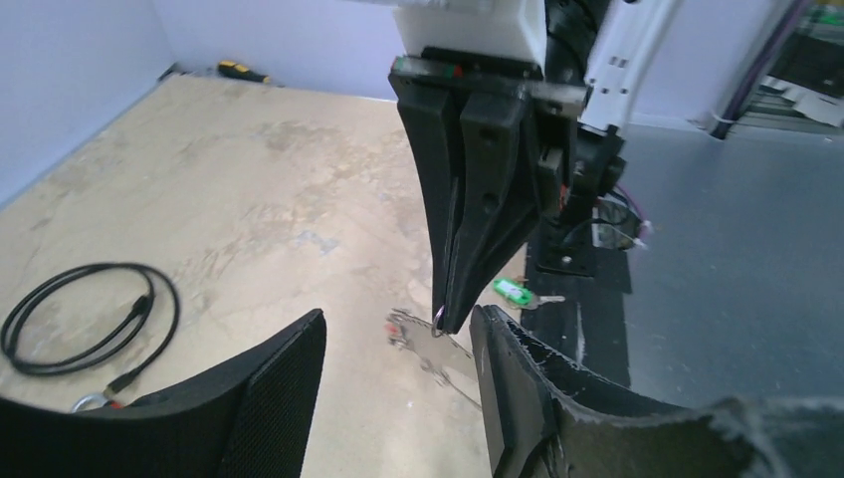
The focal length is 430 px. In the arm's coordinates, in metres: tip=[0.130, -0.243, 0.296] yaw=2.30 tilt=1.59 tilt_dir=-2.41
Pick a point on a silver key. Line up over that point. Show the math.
Silver key: at (540, 299)
Going straight down, the gripper lands: below the picture
Offset right in the picture ~ 0.138 m
Offset up in the picture ~ 0.207 m
Picture right, in the arm's axes = (cos(yaw), sin(yaw)) = (cos(2.30), sin(2.30)) = (-0.666, 0.746)
Picture up, in the arm's axes = (-sin(yaw), cos(yaw)) = (-0.746, -0.666)
Move = offset right * picture right + offset up * picture up = 0.138 * (-0.666, 0.746) + 0.207 * (-0.746, -0.666) = (-0.246, -0.035) m
Target = tip + move = (0.130, -0.243) + (-0.246, -0.035) = (-0.116, -0.278) m
Length of the move = sqrt((-0.246)**2 + (-0.035)**2) = 0.248 m
Lined up already (within 0.02 m)? 0.248 >= 0.02, so no
